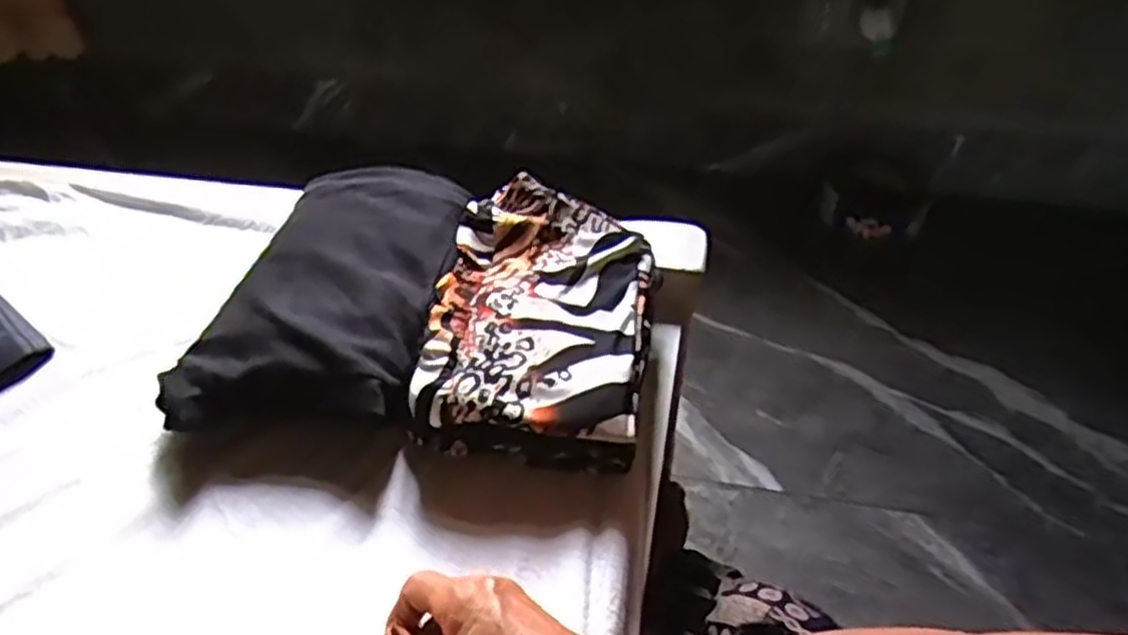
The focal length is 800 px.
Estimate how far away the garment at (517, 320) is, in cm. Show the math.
Edge pixels: (523, 171), (485, 451)
Physical span ≈ 21.7 cm
Span in the image = sqrt((523 - 485)^2 + (451 - 171)^2) = 283 px
Distance = focal length * physical span / span in the image = 800 * 21.7 / 283 = 61.3 cm
